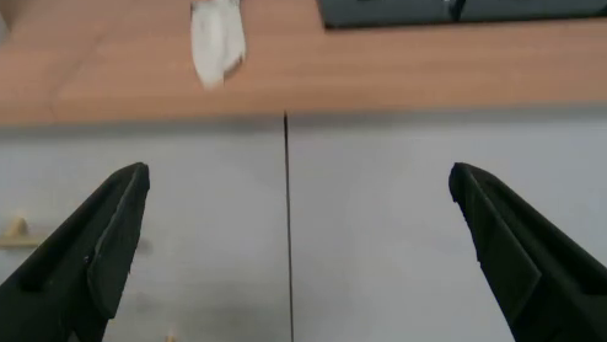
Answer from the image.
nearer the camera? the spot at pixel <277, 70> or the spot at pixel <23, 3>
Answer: the spot at pixel <277, 70>
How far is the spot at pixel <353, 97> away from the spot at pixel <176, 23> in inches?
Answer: 7.3 in
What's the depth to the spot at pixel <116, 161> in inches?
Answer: 12.4 in
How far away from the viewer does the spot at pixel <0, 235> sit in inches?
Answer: 14.4 in
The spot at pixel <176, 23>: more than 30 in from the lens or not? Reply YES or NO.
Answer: NO
